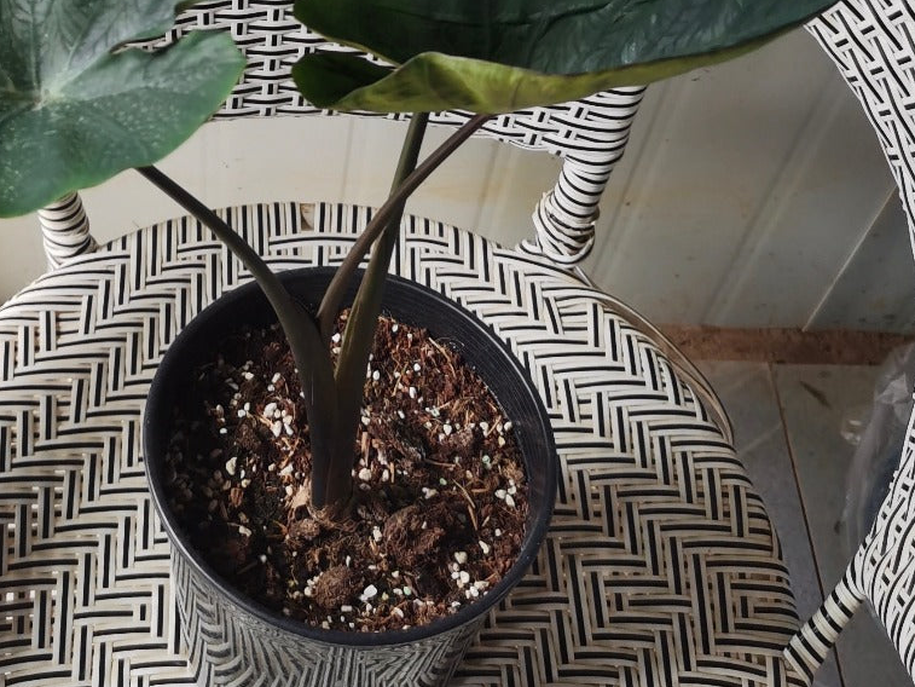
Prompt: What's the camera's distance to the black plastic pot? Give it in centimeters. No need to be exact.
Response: 83 cm.

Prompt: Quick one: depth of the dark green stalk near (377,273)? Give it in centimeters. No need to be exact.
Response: 79 cm.

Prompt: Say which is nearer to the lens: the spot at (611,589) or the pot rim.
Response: The pot rim.

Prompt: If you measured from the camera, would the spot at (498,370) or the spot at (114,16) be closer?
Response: The spot at (114,16).

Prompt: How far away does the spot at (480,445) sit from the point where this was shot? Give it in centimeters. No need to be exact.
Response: 90 cm.

